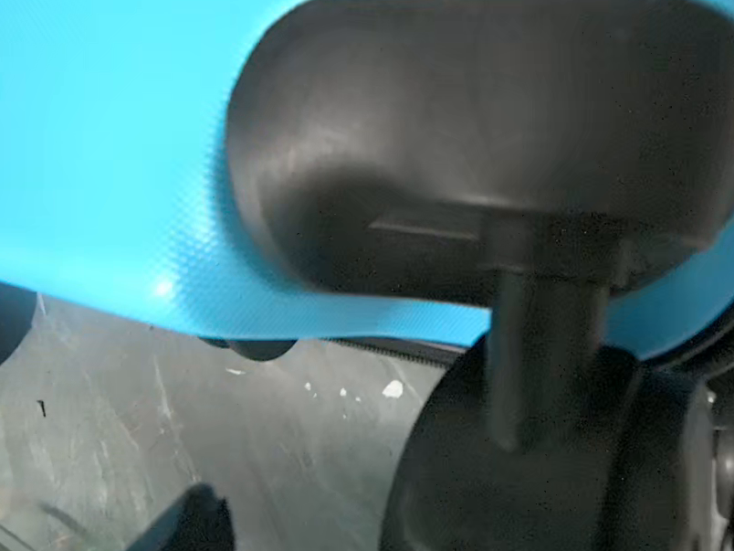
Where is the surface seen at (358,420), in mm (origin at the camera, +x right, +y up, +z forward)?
(-1, -75, 376)

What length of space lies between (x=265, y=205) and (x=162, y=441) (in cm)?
42.6

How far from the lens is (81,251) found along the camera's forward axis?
0.124 metres

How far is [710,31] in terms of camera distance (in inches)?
2.57

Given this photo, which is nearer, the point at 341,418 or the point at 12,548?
the point at 341,418

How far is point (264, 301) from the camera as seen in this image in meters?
0.116

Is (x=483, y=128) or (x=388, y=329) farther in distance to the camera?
(x=388, y=329)

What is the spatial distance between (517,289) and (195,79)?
6.4 centimetres

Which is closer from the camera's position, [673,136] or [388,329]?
[673,136]

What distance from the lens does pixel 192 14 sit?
0.353ft

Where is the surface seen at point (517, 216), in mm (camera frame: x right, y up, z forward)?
(20, 7, 78)

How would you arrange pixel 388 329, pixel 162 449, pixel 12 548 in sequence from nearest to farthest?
1. pixel 388 329
2. pixel 162 449
3. pixel 12 548

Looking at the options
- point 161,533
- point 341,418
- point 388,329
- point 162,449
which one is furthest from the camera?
point 162,449

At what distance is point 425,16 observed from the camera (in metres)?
0.077

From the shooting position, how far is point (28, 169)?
5.39 inches

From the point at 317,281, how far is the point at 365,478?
0.948 feet

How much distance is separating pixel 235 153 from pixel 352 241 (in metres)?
0.022

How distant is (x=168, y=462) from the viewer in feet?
1.589

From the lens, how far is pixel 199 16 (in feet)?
0.350

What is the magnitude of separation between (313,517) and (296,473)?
1.00 inches

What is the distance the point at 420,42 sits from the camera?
0.254 ft

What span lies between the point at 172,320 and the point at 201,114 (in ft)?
0.110

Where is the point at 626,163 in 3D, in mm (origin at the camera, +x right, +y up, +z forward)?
(32, 13, 70)
